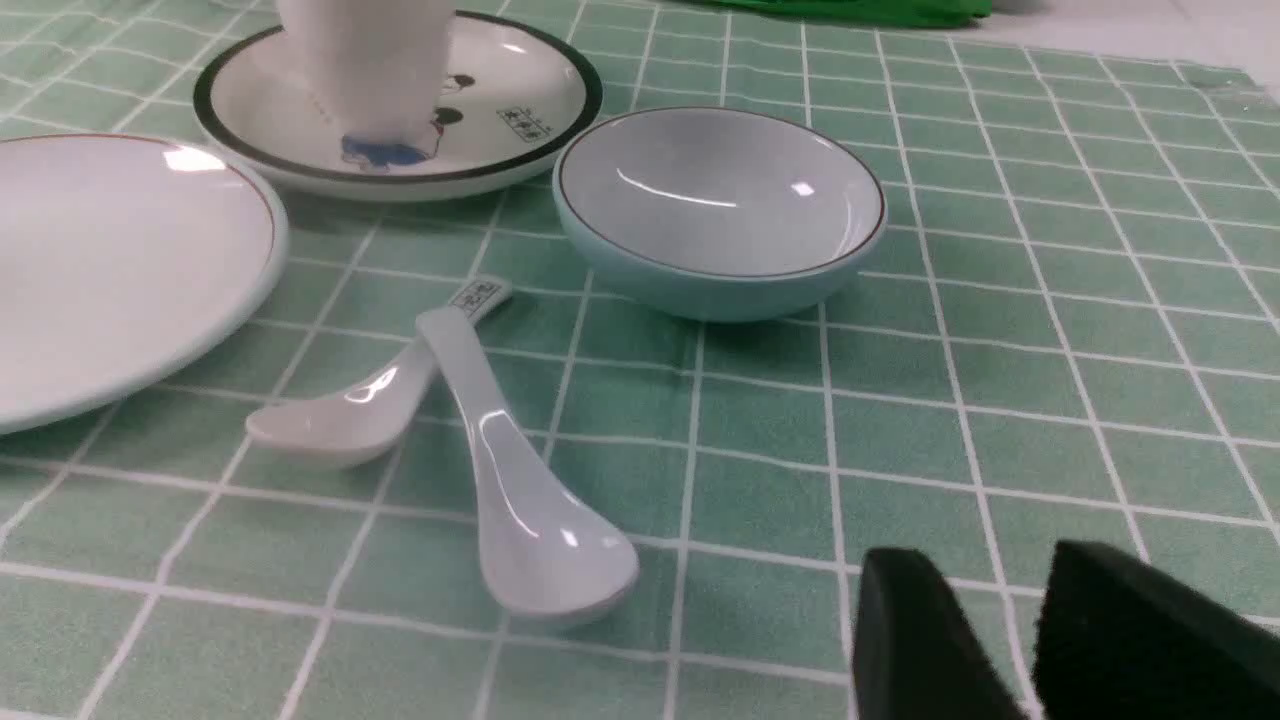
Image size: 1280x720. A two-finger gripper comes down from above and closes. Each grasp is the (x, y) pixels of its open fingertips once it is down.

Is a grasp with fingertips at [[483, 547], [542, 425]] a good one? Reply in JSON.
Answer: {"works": false, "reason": "finger_hits_object"}

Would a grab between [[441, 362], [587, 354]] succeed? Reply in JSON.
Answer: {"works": false, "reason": "finger_hits_object"}

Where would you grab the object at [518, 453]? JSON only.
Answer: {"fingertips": [[433, 486], [570, 449]]}

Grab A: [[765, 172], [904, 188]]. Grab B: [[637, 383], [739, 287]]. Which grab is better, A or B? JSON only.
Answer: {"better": "B", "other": "finger_hits_object"}

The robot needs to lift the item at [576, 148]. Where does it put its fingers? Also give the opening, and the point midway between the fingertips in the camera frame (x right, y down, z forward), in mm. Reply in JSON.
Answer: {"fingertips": [[764, 237], [919, 255]], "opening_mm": 64, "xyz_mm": [76, -54, 375]}

